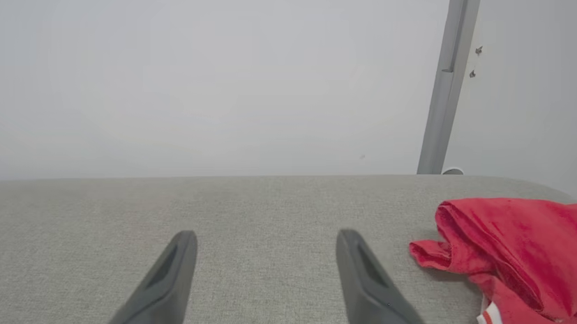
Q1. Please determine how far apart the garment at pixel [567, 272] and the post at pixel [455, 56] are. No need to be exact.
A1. about 51 cm

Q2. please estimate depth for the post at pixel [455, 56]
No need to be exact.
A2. about 66 cm

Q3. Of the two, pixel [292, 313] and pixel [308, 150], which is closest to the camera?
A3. pixel [292, 313]

